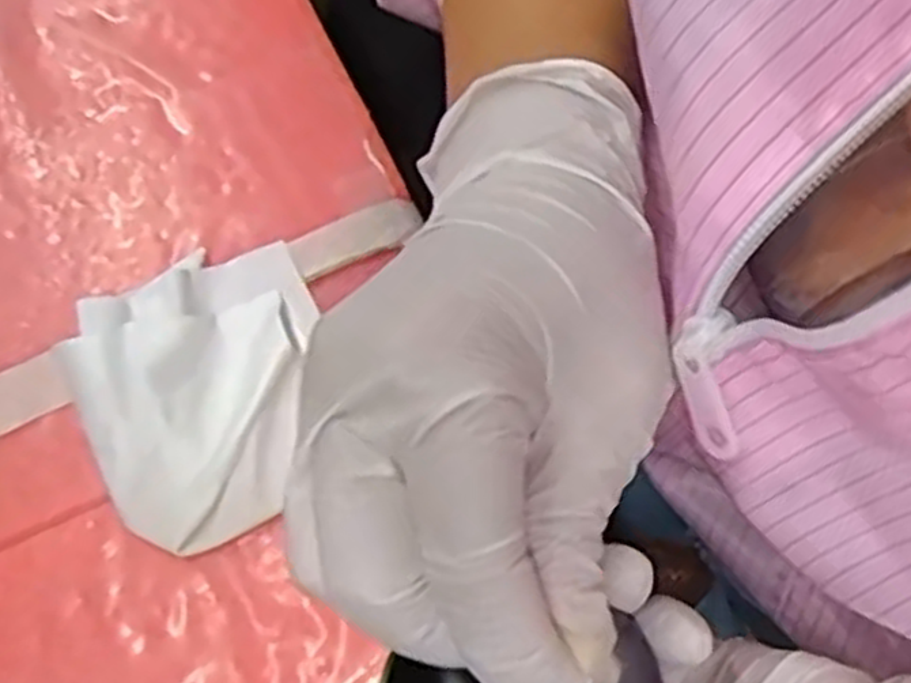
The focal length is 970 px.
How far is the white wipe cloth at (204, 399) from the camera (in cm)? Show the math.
Opposite edges: (165, 270), (265, 521)
True size ≈ 7.9 cm
Apparent size = √((265 - 165)² + (521 - 270)²) = 270 px
Depth = focal length · true size / apparent size = 970 · 7.9 / 270 = 28.4 cm
